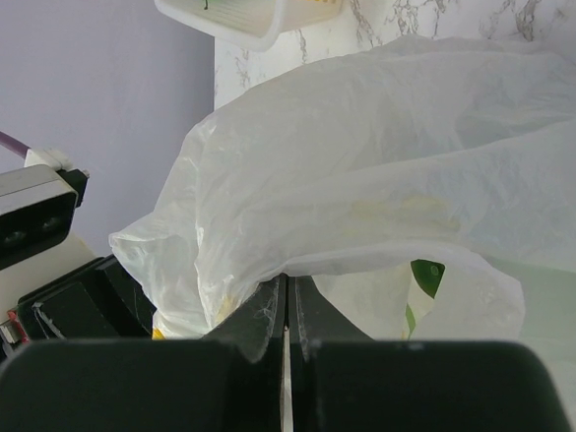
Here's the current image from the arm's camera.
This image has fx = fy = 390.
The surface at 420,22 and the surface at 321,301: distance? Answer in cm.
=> 32.5 cm
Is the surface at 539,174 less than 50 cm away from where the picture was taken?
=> yes
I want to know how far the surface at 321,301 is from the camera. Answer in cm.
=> 10.1 cm
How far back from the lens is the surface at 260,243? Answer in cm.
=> 12.8 cm
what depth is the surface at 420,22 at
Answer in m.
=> 0.337 m
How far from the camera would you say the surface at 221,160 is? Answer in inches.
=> 6.1 in
